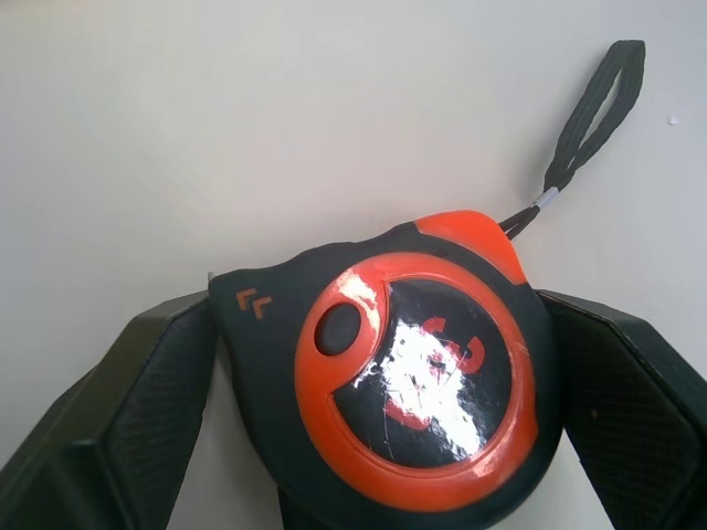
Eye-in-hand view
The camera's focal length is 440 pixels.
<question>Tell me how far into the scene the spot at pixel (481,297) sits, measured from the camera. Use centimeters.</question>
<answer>8.2 cm, roughly.</answer>
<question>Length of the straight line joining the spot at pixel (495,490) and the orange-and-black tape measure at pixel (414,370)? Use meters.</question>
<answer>They're about 0.024 m apart.</answer>
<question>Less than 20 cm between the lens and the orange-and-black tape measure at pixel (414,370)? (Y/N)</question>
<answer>Y</answer>
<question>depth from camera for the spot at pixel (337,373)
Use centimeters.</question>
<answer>The depth is 7.4 cm.</answer>
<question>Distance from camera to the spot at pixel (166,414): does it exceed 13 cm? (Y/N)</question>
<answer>N</answer>
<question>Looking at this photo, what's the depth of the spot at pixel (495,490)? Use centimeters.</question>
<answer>Looks like 7.3 cm.</answer>
